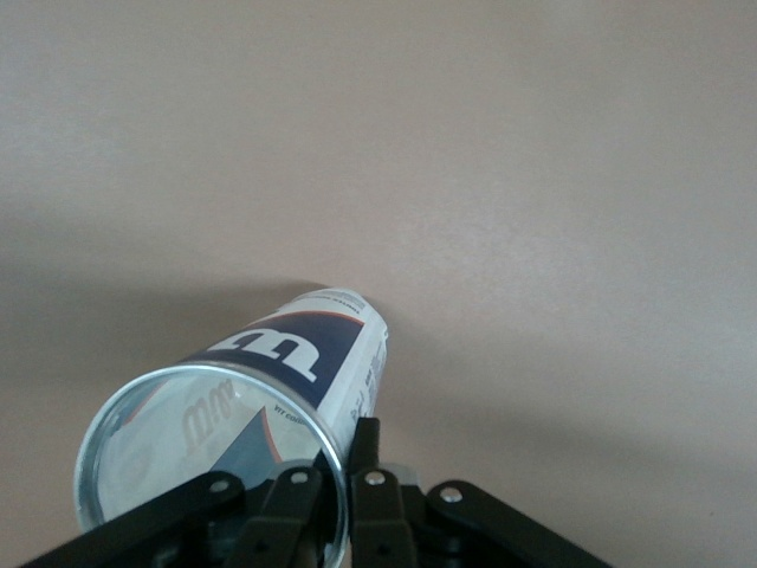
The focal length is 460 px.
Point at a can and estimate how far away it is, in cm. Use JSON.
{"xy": [277, 395], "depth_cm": 12.6}
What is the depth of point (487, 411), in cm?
38.2
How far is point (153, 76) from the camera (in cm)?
30.2
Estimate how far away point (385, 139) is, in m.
0.34
